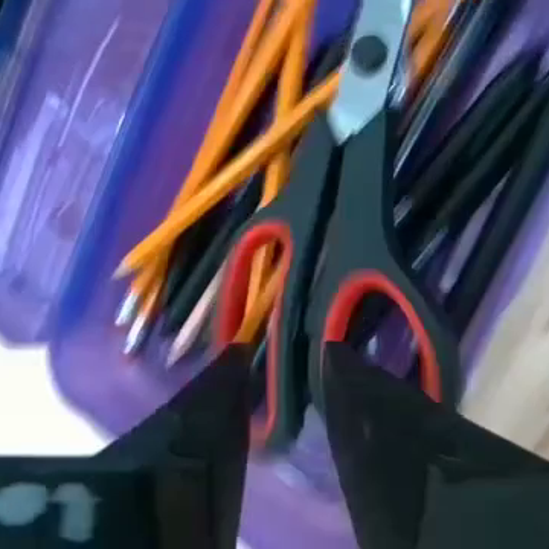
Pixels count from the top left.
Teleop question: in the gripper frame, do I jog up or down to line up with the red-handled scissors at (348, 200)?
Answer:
Move up.
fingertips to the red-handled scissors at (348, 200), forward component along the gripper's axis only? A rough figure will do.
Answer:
I'd say 3 cm.
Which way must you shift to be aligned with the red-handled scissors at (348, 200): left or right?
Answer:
Easy: right.
